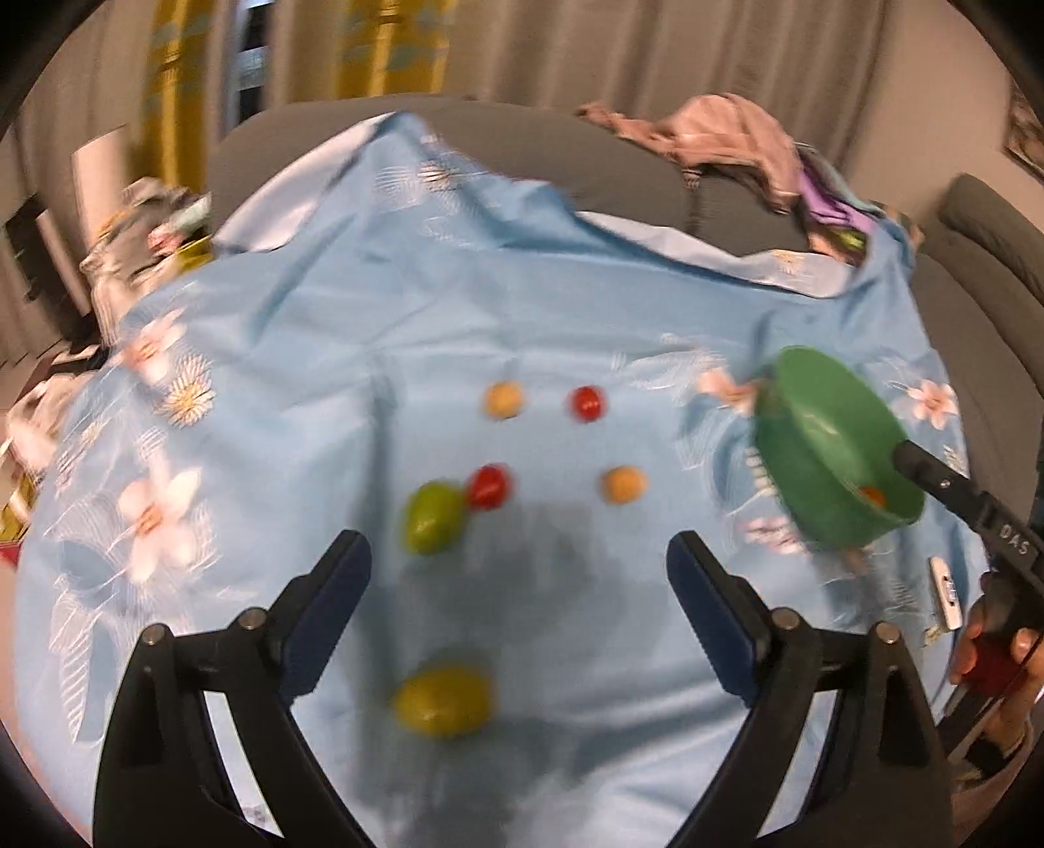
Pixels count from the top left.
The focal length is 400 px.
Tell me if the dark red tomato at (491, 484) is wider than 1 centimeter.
yes
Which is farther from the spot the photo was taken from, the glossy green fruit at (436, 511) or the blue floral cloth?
The blue floral cloth is the more distant one.
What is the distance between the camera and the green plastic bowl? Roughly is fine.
Depth: 35 centimeters.
